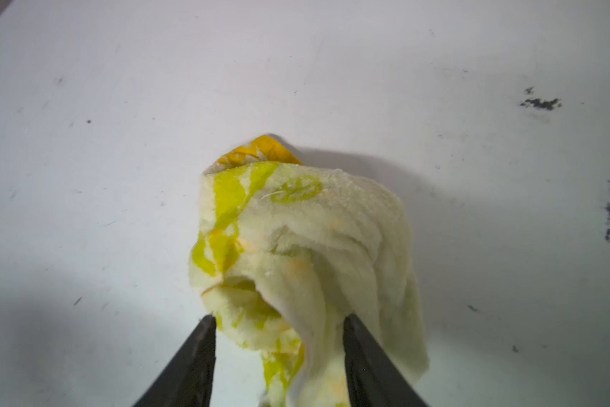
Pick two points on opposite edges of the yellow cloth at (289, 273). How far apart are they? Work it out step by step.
Physical size ≈ 15.2 cm
Edges: (192, 287), (411, 256)
Size in the image = √((411 - 192)² + (287 - 256)²) = 221 px
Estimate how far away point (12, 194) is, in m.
0.272
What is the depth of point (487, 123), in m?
0.209
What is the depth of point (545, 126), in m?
0.200
